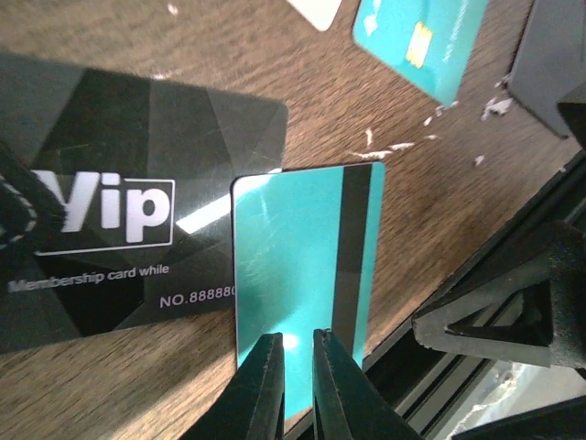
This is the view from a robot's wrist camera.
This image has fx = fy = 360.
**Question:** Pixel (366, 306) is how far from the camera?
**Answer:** 13.2 centimeters.

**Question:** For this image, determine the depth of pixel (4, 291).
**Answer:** 6.4 centimeters.

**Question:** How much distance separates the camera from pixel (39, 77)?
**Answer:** 5.9 centimeters.

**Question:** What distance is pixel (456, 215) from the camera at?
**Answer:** 15.3 centimeters.

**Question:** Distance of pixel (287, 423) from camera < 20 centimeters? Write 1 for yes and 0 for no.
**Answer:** 1

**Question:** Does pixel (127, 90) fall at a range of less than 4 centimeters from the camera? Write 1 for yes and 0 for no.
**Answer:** 0

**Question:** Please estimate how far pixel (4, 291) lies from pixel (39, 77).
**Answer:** 3.8 centimeters.

